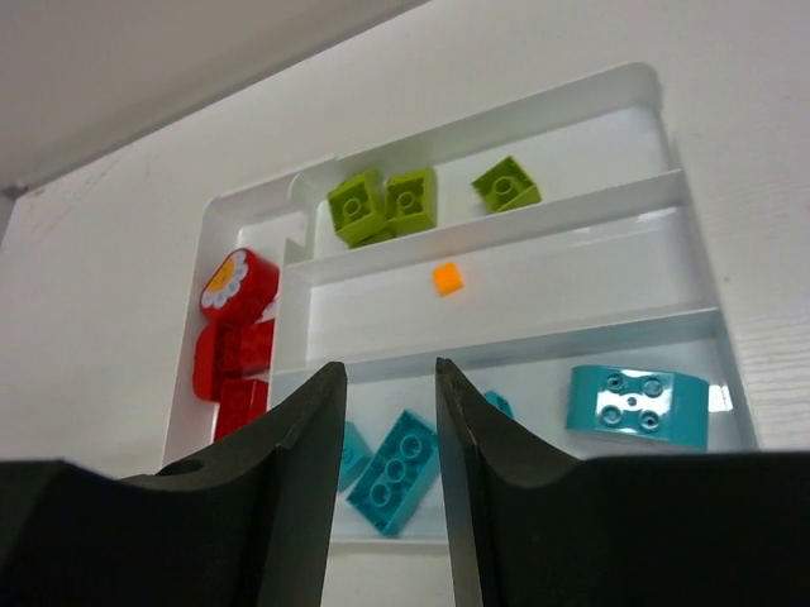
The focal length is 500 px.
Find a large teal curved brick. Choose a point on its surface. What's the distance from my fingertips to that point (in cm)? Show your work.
Where the fingertips would meet: at (389, 371), depth: about 14.9 cm
Large teal curved brick: at (656, 405), depth: about 22.2 cm
Ahead = object depth - fingertip depth = 22.2 - 14.9 = 7.3 cm
Right of the fingertips: about 11.7 cm
Down from the fingertips: about 2.5 cm
Distance = sqrt(ahead^2 + right^2 + down^2) = sqrt(7.3^2 + 11.7^2 + 2.5^2) = 14.0 cm
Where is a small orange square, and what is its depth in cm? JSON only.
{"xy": [448, 281], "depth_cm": 32.7}
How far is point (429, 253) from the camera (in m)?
0.342
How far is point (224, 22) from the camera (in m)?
0.497
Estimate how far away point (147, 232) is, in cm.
52.9
